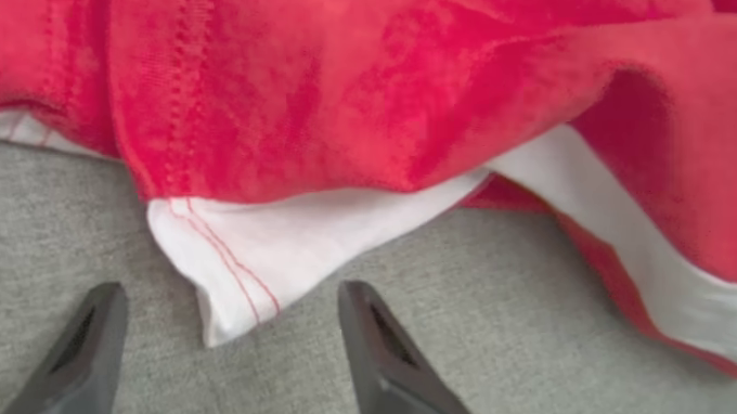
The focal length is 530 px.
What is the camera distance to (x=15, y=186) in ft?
0.29

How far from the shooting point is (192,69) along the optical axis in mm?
93

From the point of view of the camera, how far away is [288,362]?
0.12 m

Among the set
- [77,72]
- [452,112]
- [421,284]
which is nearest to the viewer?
[77,72]

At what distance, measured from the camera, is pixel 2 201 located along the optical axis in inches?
3.42

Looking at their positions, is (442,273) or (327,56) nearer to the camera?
(327,56)

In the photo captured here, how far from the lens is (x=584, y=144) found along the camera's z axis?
0.13 metres

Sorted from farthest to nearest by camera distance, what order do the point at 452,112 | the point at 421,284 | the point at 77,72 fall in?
the point at 421,284, the point at 452,112, the point at 77,72

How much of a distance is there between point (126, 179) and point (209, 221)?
0.02 meters

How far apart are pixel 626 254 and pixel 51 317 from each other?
0.14 meters

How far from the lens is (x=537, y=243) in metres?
0.18

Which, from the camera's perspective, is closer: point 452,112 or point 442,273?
point 452,112

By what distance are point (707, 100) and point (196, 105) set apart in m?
0.10

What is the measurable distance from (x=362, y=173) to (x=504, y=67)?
0.04 meters

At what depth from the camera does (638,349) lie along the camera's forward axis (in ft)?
0.65

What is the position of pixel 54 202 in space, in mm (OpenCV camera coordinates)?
(-60, -2, 93)

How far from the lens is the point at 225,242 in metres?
0.10

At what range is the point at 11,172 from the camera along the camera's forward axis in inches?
3.52

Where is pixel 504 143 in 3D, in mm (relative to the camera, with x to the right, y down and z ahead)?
(26, -12, 113)

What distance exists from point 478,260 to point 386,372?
3.45 inches

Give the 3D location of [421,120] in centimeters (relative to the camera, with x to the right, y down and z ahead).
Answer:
(1.0, -1.7, 11.2)

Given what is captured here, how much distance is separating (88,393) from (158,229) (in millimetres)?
34

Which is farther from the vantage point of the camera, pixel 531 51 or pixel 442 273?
pixel 442 273
